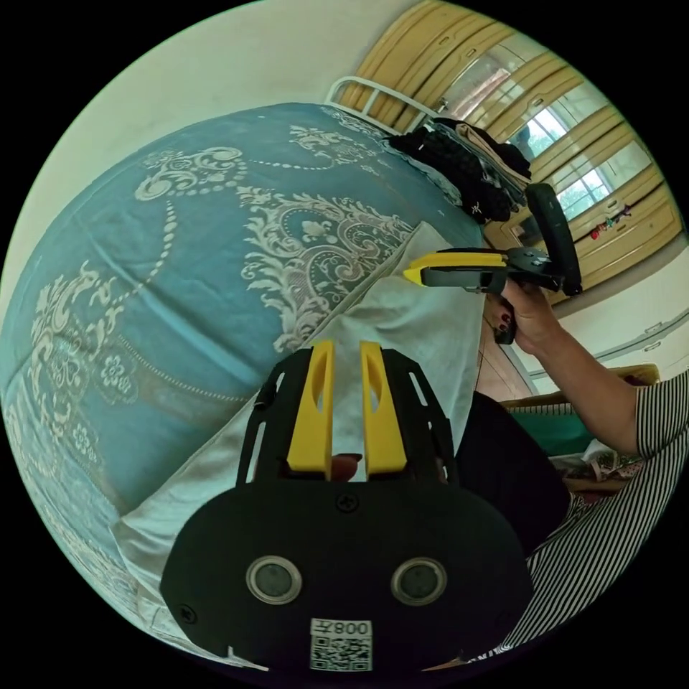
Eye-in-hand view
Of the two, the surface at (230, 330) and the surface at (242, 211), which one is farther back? The surface at (242, 211).
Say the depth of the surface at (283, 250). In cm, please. 30.1 centimetres.
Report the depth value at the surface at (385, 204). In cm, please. 44.0 centimetres.
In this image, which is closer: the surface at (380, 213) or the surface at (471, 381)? The surface at (471, 381).
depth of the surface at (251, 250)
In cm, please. 28.0 centimetres.
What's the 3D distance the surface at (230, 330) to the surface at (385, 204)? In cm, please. 48.0 centimetres.
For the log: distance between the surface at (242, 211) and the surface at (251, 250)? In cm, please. 10.4 centimetres.
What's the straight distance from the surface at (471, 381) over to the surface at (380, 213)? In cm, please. 43.1 centimetres.
